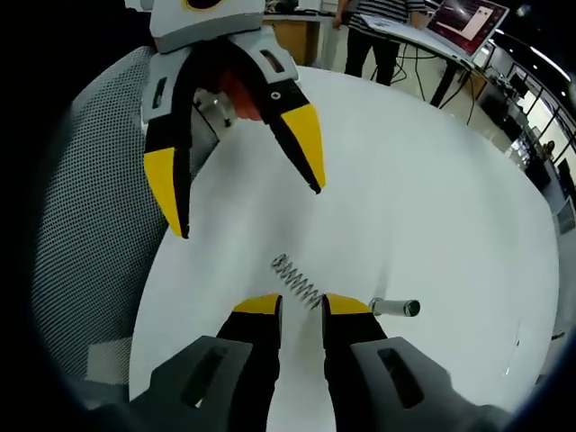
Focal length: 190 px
In this image, is the pin @ (393, 307) over 200mm away from the camera?

no

What depth does the camera see the surface at (313, 150) at?

98mm

How far back from the lens is the spring @ (296, 282)?

151mm

